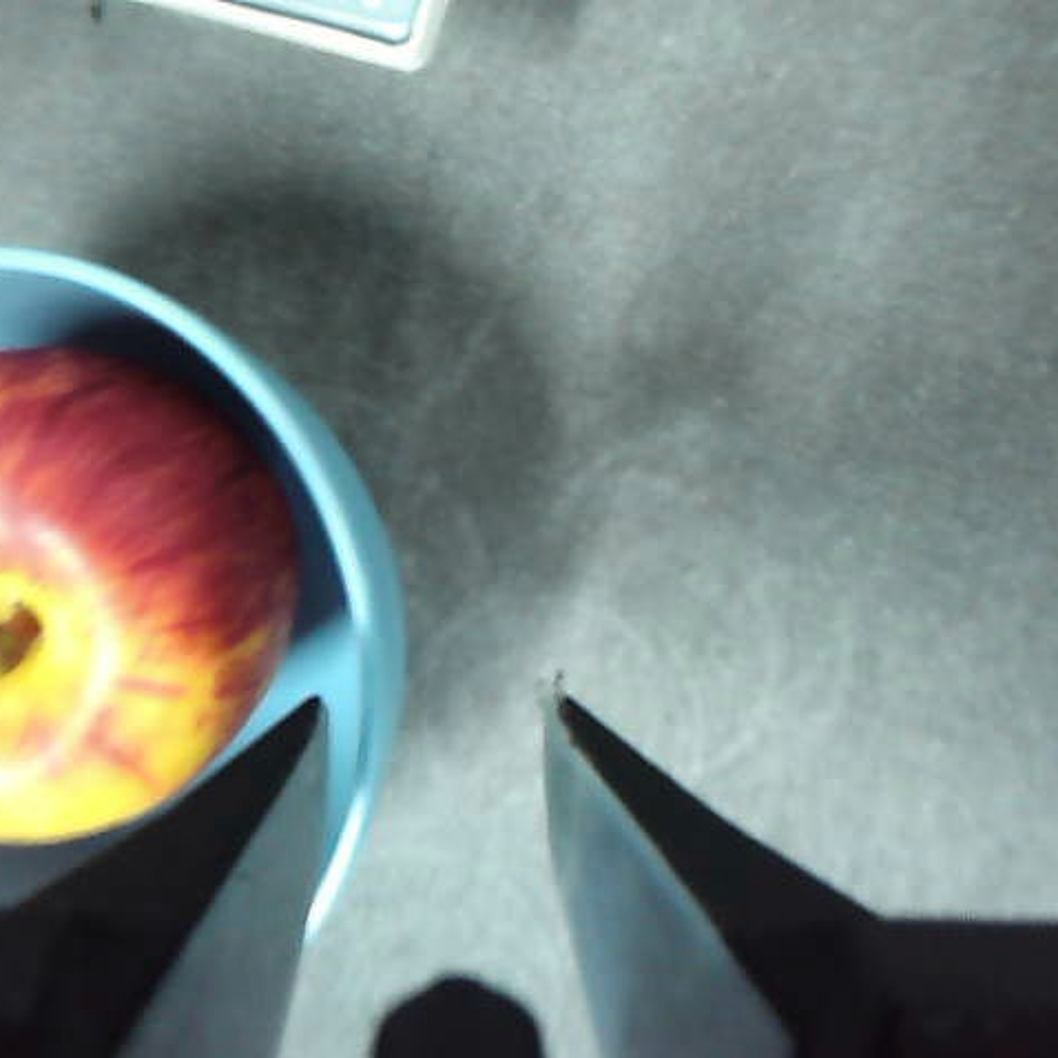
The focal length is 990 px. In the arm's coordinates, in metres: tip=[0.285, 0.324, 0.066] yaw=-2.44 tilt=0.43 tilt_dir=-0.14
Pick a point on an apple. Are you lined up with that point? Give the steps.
Apple: pixel (32, 600)
Where the gripper would land: (524, 655)
Offset right in the image ≈ -0.055 m
Offset up in the image ≈ 0.015 m
Image right, in the arm's axes = (cos(yaw), sin(yaw)) = (cos(-2.44), sin(-2.44)) = (-0.764, -0.645)
Image up, in the arm's axes = (-sin(yaw), cos(yaw)) = (0.645, -0.764)
Move = offset right · image right + offset up · image up = -0.055 · (-0.764, -0.645) + 0.015 · (0.645, -0.764) = (0.052, 0.024) m
Target = tip + move = (0.285, 0.324) + (0.052, 0.024) = (0.337, 0.348) m
Distance to move = √(0.052² + 0.024²) = 0.057 m
Lined up (within 0.02 m)? 0.057 ≥ 0.02, so no
